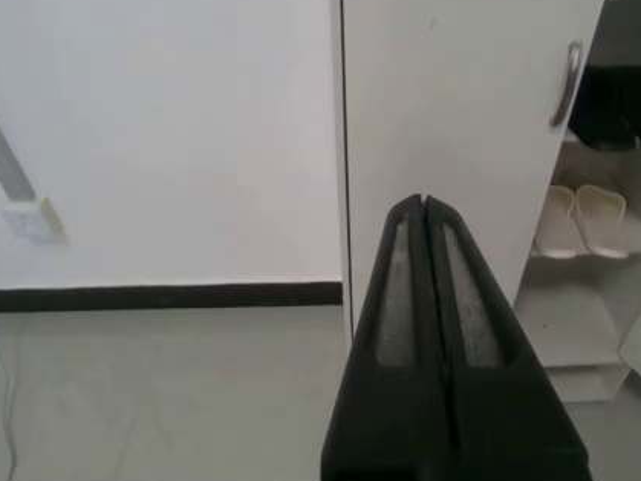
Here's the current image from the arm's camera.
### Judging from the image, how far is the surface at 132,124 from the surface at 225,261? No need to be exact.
31 centimetres

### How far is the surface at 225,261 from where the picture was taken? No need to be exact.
100 centimetres

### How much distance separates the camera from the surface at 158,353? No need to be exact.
102 centimetres

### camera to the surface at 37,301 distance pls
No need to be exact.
109 centimetres

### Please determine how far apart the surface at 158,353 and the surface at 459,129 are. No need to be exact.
77 centimetres

